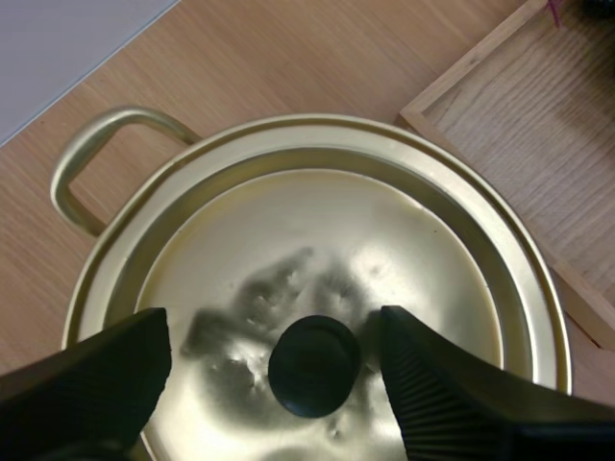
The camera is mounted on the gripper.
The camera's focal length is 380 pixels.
**width check, the black knob at (315, 365) vs 3.5 centimetres: is it wider
a) Yes b) No**
b) No

**What distance separates the black knob at (315, 365) from the camera?
a) 5 centimetres b) 10 centimetres c) 20 centimetres**
b) 10 centimetres

**Depth of the loop handle at (81, 150) from the viewer?
a) 12 centimetres b) 6 centimetres c) 3 centimetres d) 25 centimetres**
a) 12 centimetres

